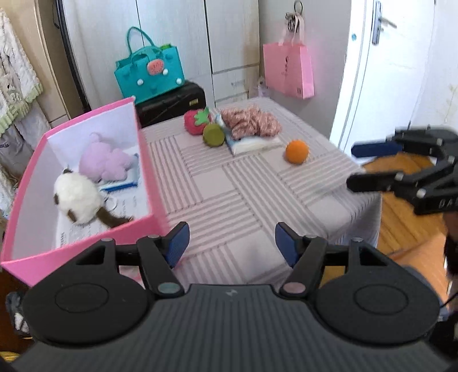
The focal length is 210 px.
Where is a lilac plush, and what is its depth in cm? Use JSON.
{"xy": [104, 162], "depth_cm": 31.5}
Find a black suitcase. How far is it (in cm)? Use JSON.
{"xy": [172, 104], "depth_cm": 91.5}
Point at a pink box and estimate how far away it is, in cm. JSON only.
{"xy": [146, 174], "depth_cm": 20.8}
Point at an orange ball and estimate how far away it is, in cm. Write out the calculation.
Position in the image: (297, 152)
Endpoints: (294, 164), (299, 139)
Size in the image = √((299 − 294)² + (164 − 139)²) = 25 px
Actual size ≈ 4.4 cm
Depth = focal length × actual size / size in the image = 210 × 4.4 / 25 = 37.0 cm
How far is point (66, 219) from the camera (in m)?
0.281
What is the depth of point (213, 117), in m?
0.488
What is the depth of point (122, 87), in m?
0.781
